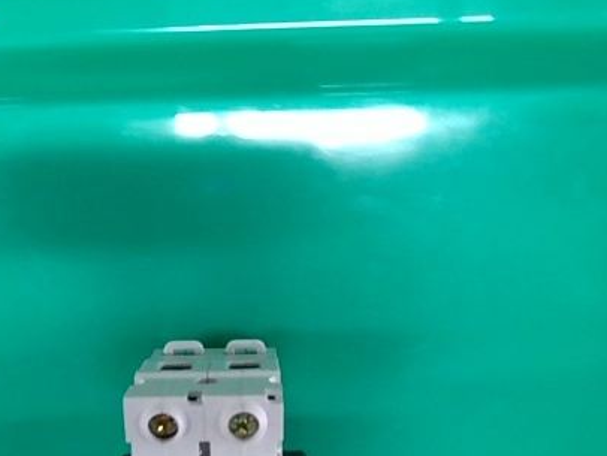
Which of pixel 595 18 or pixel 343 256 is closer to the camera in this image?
pixel 595 18

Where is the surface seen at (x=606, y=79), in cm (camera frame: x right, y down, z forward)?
(8.2, -4.0, 16.9)

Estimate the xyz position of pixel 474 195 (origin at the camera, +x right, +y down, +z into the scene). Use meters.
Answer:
(0.050, -0.009, 0.175)

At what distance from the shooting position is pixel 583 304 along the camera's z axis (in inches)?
7.19

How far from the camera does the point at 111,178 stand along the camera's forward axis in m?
0.164

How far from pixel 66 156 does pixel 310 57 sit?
0.074m

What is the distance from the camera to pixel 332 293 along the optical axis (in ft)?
0.574

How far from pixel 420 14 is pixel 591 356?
118mm

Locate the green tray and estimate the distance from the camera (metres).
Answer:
[247,47], 0.141 metres

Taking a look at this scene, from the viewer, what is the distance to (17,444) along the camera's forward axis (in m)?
0.171

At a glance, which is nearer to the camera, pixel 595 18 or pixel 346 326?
pixel 595 18

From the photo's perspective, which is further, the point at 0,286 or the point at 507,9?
the point at 0,286

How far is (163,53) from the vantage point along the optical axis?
141mm

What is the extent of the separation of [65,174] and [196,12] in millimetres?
63

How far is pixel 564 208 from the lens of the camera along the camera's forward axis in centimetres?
17.8

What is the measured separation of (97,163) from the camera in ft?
0.536

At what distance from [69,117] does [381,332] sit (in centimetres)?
11.2

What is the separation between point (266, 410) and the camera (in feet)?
0.414
